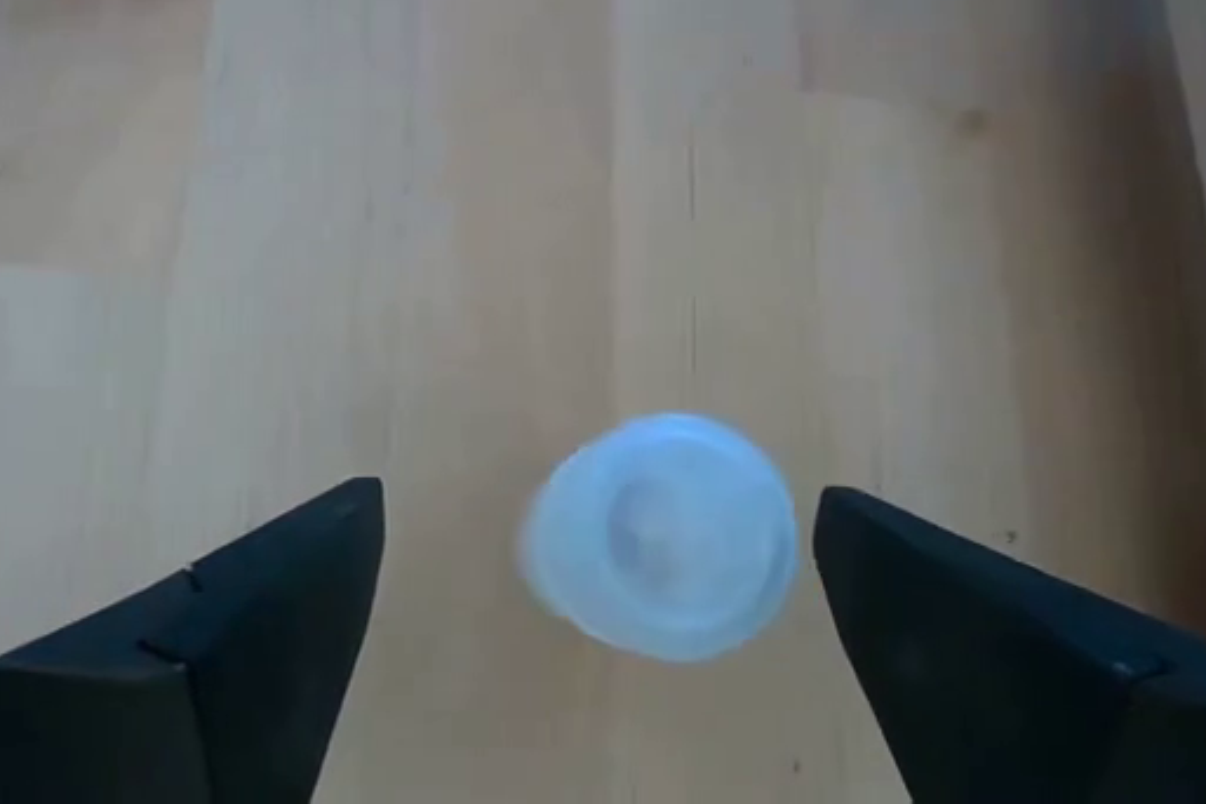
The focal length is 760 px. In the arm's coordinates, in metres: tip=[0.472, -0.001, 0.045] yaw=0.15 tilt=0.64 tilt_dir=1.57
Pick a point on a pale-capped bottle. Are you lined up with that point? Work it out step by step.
Pale-capped bottle: at (661, 537)
Where the gripper would land if it went straight down: (603, 520)
Error right in the picture ≈ 0.004 m
Error up in the picture ≈ -0.004 m
Picture right, in the arm's axes = (cos(yaw), sin(yaw)) = (cos(0.15), sin(0.15)) = (0.989, 0.149)
Picture up, in the arm's axes = (-sin(yaw), cos(yaw)) = (-0.149, 0.989)
Move = error right * picture right + error up * picture up = 0.004 * (0.989, 0.149) + (-0.004) * (-0.149, 0.989) = (0.005, -0.003) m
Goal = tip + move = (0.472, -0.001) + (0.005, -0.003) = (0.477, -0.004) m
Length of the move = sqrt(0.005^2 + (-0.003)^2) = 0.006 m
Lined up (within 0.02 m)? 0.006 < 0.02, so yes
